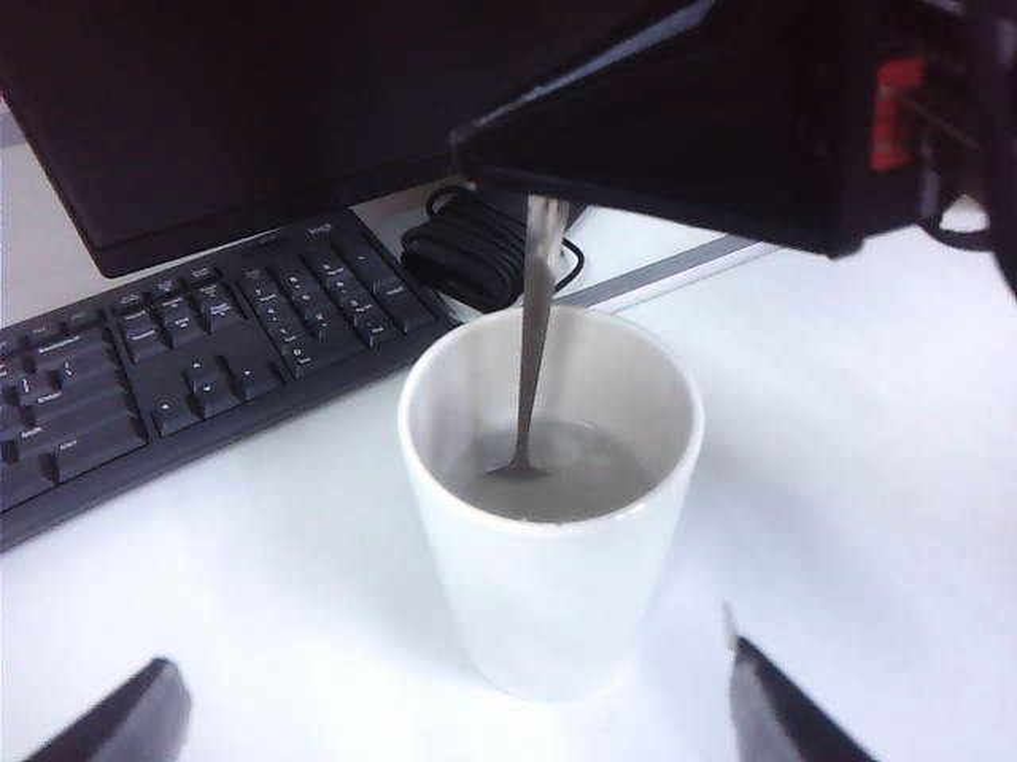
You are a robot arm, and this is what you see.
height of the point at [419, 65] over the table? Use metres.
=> 0.139 metres.
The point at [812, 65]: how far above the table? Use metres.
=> 0.215 metres.
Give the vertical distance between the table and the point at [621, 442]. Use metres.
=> 0.081 metres.
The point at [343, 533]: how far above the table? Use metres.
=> 0.000 metres.
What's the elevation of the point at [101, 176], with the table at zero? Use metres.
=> 0.126 metres.
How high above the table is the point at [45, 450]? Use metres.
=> 0.023 metres.
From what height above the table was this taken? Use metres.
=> 0.271 metres.
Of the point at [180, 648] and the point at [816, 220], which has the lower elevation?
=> The point at [180, 648].
